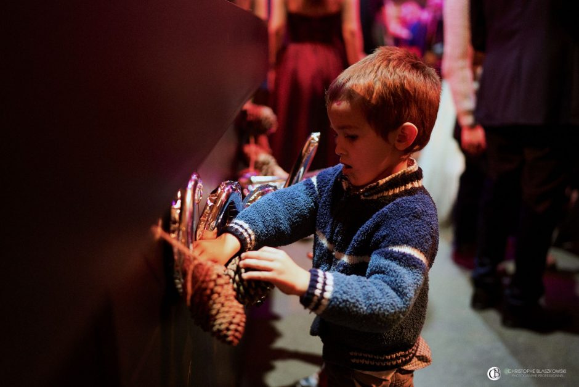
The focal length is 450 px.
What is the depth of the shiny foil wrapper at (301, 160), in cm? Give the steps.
Edges: (318, 132), (292, 185)
Physical size ≈ 9.0 cm
Apparent size = √((318 - 292)² + (185 - 132)²) = 59 px
Distance from the camera = focal length · physical size / apparent size = 450 · 9.0 / 59 = 68.6 cm
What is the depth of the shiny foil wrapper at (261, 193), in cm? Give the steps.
Edges: (243, 205), (276, 185)
Physical size ≈ 5.3 cm
Apparent size = √((276 - 243)² + (205 - 185)²) = 39 px
Distance from the camera = focal length · physical size / apparent size = 450 · 5.3 / 39 = 61.2 cm
